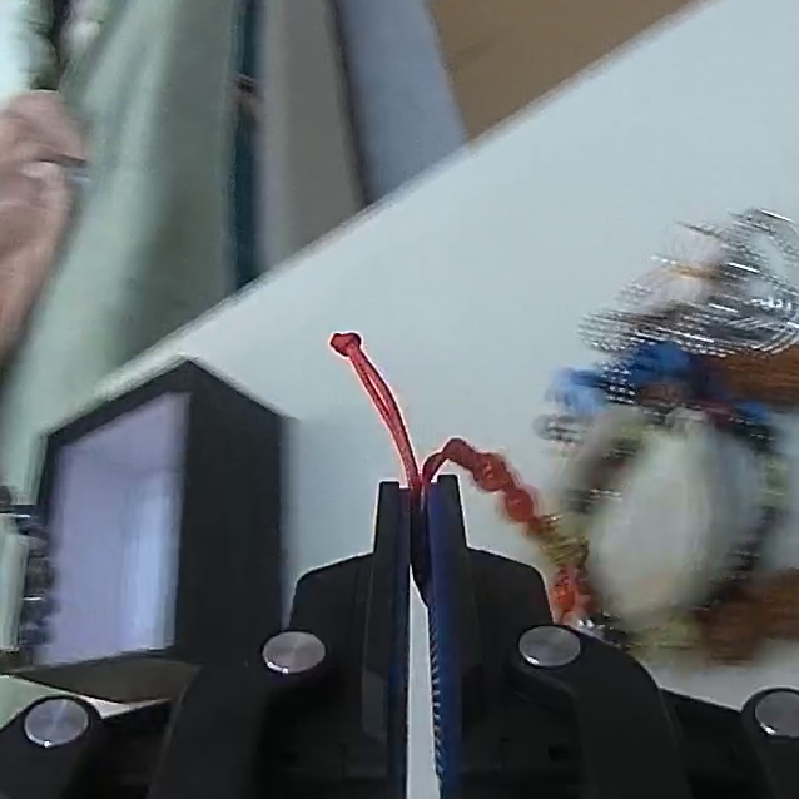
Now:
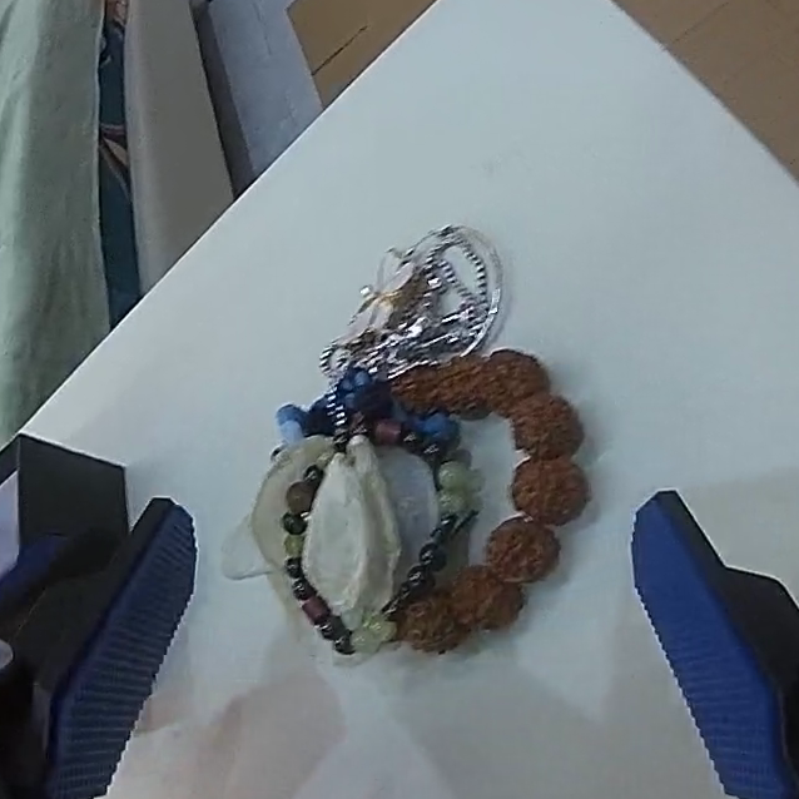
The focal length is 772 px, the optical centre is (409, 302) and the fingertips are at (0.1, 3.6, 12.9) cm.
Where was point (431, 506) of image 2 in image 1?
[756, 499]
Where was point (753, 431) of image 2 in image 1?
out of view
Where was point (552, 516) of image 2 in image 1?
out of view
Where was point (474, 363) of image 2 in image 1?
out of view
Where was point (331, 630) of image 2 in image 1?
[607, 630]
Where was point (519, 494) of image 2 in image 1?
out of view
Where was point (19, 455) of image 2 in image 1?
[182, 386]
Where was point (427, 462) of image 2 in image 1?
[752, 450]
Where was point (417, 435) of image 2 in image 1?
[743, 419]
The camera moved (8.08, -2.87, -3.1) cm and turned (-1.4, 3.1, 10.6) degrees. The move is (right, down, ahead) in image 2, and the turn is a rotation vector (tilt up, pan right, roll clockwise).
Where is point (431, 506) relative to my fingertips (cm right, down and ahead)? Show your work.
Same point in image 1: (756, 499)
Lens distortion: too large to triangulate
Depth by eye: about 21.8 cm
Right of the camera = (x - centre x) * depth / focal length = (431 - 409) * 21.8 / 772 = 0.6 cm
Down from the camera = (y - centre y) * depth / focal length = (506 - 302) * 21.8 / 772 = 5.8 cm
From the fingertips = (right, down, depth) - fingertips = (0.6, 5.8, 21.8) - (0.1, 3.6, 12.9) = (0.5, 2.2, 8.9) cm
If I closed now, would that point be between the fingertips? no
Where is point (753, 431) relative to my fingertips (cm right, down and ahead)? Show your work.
Same point in image 1: out of view, so can't triangulate
Depth by eye: about 17.9 cm
Right of the camera: about 8.7 cm
Down from the camera: about 3.3 cm
From the fingertips = (right, down, depth) - fingertips = (8.7, 3.3, 17.9) - (0.1, 3.6, 12.9) = (8.6, -0.3, 5.0) cm
If I closed now, would that point be between the fingertips? no
